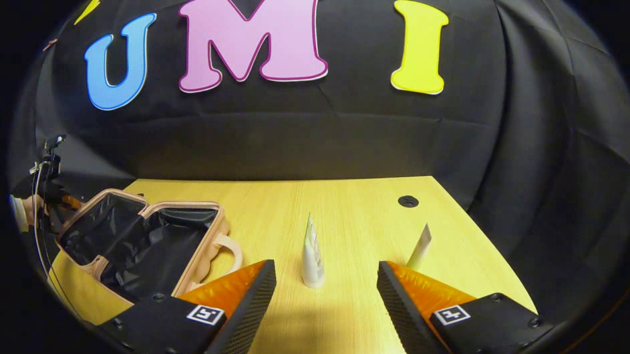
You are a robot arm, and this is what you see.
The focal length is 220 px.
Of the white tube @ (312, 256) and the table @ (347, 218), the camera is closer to the white tube.
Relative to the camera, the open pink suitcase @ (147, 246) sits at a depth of 35.8cm.
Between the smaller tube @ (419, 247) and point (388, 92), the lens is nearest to the smaller tube @ (419, 247).
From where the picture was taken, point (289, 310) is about 27.3cm away.
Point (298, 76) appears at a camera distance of 44.1cm.
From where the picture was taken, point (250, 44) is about 38.4cm away.
